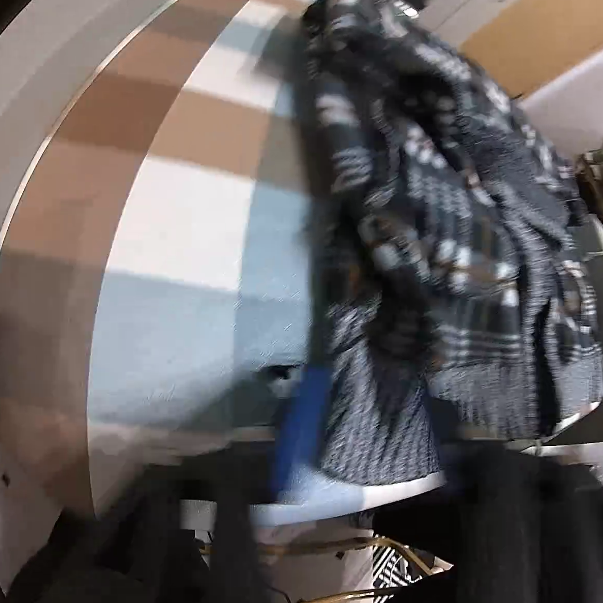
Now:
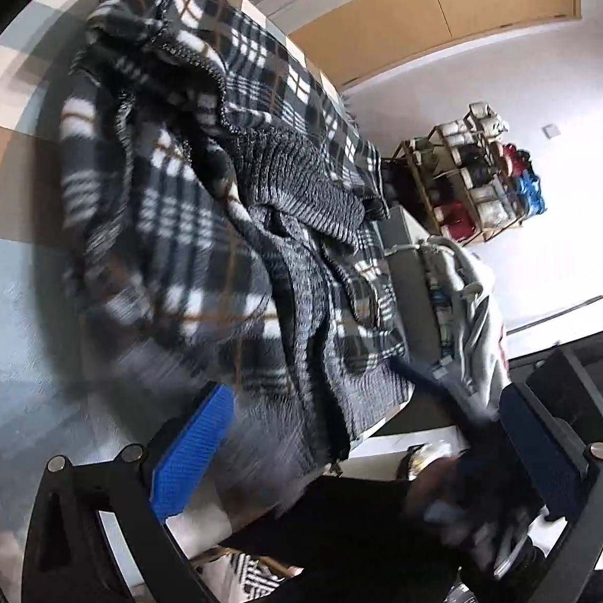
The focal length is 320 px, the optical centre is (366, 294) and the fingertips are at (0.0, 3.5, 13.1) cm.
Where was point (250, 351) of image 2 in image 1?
[490, 316]
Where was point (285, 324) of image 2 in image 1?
[521, 295]
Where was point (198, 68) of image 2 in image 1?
[433, 77]
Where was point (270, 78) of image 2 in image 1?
[475, 90]
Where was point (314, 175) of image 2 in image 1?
[529, 175]
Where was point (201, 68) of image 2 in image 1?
[436, 78]
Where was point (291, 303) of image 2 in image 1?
[525, 278]
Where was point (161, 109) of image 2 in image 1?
[402, 109]
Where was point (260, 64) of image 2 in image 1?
[465, 78]
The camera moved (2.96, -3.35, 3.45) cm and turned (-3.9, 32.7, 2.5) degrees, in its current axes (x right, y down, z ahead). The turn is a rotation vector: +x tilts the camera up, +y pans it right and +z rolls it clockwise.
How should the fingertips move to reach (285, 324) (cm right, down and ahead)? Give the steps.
Same point in image 1: (521, 295)
Lens distortion: large, but it mostly cancels out here
Without the rotation = (521, 295) rotated by (3.9, -32.7, -2.5) degrees = (327, 271)
Disparity in y = 271 − 324 = -53 px
Pixels from centre = 271 − 294 = -23 px
Depth = (focal length × move down − pixels from centre × move ahead) ÷ disparity = (320 × (-3.35) − (-23) × 3.45) ÷ (-53) = (-1072 − (-79.35)) ÷ (-53) = -992.65 ÷ (-53) = 18.7 cm
Right of the camera ≈ -4.9 cm
Down from the camera ≈ 1.8 cm
From the fingertips = (right, down, depth) − fingertips = (-4.9, 1.8, 18.7) − (0.0, 3.5, 13.1) = (-4.9, -1.7, 5.6) cm
Between the fingers? no
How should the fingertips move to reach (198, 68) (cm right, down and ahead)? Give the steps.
Same point in image 1: (433, 77)
Lens distortion: too large to triangulate
Depth by eye ≈ 11.6 cm
Right of the camera ≈ -8.7 cm
Down from the camera ≈ -11.7 cm
From the fingertips = (right, down, depth) − fingertips = (-8.7, -11.7, 11.6) − (0.0, 3.5, 13.1) = (-8.7, -15.2, -1.5) cm
Between the fingers? no
